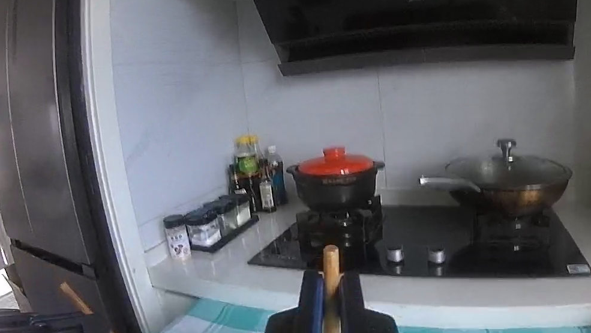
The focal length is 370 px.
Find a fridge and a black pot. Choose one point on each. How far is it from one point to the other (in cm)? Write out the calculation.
Fridge: at (26, 74), depth ≈ 80.1 cm
Black pot: at (339, 191), depth ≈ 88.4 cm
Gap across the image ≈ 100.2 cm
Depth gap = 88.4 - 80.1 = 8.3 cm
Distance = √(gap across the image² + depth gap²) = √(100.2² + 8.3²) = 100.5 cm
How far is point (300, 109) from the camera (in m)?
1.22
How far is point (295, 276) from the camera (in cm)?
75.9
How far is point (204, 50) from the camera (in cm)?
104.9
